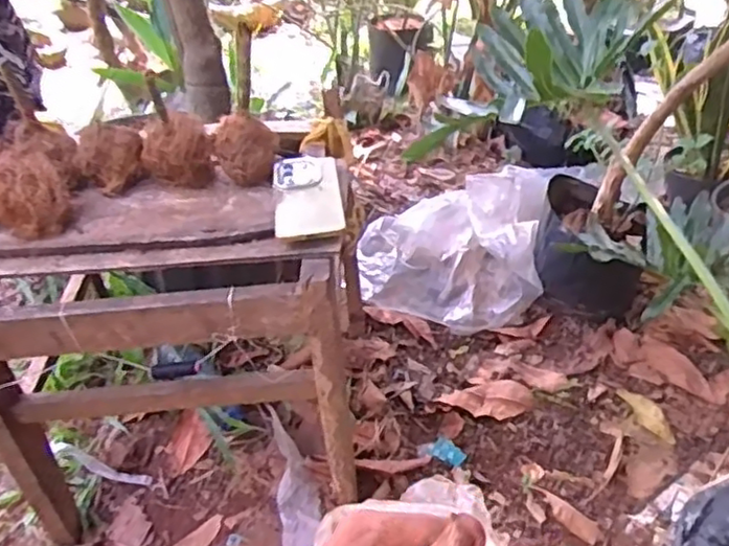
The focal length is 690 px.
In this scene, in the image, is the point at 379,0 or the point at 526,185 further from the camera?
the point at 379,0

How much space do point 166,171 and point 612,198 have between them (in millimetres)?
759

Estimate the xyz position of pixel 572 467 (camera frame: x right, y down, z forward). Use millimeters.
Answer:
(321, 298, 1023)

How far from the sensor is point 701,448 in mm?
1047

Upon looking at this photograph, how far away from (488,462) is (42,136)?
75.4 cm

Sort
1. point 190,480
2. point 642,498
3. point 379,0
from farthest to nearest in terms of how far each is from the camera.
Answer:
point 379,0, point 190,480, point 642,498

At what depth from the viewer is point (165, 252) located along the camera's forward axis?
2.542ft

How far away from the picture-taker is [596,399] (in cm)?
113.2

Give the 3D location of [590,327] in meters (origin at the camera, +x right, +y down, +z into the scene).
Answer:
(0.438, 0.106, 1.284)

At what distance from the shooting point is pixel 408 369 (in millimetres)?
1196

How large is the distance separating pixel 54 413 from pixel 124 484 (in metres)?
0.263

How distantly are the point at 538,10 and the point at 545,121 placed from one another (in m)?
0.984

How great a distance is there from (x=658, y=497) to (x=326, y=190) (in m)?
0.657

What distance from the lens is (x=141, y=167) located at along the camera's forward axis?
84.6cm

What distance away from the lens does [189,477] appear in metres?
1.083

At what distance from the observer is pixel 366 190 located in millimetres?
1701

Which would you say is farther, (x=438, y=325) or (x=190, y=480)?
(x=438, y=325)

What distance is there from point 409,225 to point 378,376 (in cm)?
42.2

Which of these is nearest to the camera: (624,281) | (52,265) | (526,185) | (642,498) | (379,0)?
(52,265)

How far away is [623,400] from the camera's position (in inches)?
44.47

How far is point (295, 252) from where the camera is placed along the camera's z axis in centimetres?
76.1

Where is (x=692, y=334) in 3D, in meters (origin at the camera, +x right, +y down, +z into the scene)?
(0.628, 0.117, 1.253)

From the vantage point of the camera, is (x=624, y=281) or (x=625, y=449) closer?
(x=625, y=449)
